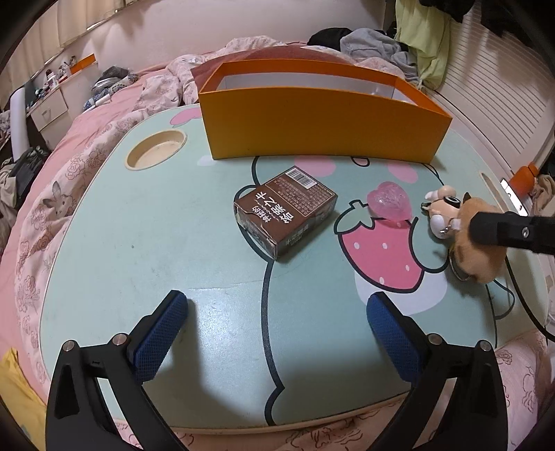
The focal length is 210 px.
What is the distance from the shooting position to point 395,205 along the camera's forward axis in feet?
0.460

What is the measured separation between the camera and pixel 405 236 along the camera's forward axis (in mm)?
138

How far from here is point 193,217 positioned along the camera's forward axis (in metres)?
0.146

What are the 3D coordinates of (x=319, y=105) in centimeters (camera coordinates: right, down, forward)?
(3.4, -10.0, 14.3)

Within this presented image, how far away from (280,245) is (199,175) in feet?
0.344

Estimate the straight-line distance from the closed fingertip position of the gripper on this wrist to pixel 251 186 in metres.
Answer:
0.079

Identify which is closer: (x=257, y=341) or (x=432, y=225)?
(x=257, y=341)

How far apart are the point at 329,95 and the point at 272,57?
209 mm

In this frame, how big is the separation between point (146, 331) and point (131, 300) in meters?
0.056

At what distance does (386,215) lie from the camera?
138 millimetres

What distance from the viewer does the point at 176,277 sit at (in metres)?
0.121

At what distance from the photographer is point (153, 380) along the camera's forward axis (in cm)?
8.4

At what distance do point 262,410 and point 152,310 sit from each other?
0.085 metres

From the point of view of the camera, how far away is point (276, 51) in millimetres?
255

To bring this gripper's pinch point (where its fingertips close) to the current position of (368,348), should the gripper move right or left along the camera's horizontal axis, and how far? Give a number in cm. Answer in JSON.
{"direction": "right", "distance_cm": 5.1}

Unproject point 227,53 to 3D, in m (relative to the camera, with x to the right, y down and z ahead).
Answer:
(-0.199, -0.739, 0.634)

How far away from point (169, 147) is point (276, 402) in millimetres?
250

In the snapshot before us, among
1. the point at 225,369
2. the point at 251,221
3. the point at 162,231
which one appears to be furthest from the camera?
the point at 162,231

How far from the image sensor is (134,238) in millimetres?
136

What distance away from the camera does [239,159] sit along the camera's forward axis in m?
0.183

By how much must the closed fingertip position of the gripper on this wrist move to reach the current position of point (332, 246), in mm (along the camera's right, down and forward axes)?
(36, -26, 3)

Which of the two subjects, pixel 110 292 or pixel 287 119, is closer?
pixel 110 292

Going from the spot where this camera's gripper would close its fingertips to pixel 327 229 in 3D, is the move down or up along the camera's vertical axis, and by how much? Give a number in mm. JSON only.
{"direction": "up", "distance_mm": 37}

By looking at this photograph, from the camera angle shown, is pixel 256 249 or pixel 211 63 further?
pixel 211 63

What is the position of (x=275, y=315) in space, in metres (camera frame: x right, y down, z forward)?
(0.000, 0.045, 0.109)

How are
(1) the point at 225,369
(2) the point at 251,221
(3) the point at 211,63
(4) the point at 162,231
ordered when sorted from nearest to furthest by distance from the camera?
(1) the point at 225,369 → (2) the point at 251,221 → (4) the point at 162,231 → (3) the point at 211,63

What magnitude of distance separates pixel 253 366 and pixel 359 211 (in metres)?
0.125
